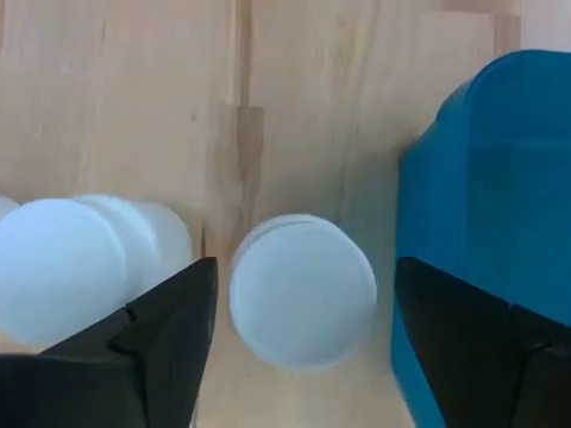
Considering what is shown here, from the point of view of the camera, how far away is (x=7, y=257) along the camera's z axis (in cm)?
9.0

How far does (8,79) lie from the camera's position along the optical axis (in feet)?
0.524

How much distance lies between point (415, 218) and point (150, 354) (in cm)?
10.2

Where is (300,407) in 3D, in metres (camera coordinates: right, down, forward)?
(0.006, 0.082, 0.165)

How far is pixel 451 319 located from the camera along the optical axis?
0.257 feet

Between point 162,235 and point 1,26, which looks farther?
point 1,26

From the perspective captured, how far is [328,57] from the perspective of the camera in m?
0.167

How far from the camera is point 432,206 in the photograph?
0.387 feet

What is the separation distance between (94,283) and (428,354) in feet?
0.262

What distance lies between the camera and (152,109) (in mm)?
163

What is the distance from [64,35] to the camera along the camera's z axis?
0.161 metres

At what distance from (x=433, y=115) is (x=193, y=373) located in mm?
142

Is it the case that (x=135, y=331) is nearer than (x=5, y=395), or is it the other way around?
(x=5, y=395)

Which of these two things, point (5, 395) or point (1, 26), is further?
point (1, 26)

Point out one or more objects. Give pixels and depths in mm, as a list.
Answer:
- basket (558, 226): 169 mm

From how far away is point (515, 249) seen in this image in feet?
0.553

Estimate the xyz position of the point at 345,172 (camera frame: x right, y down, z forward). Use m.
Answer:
(0.026, -0.018, 0.166)

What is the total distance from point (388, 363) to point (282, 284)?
9.9 centimetres
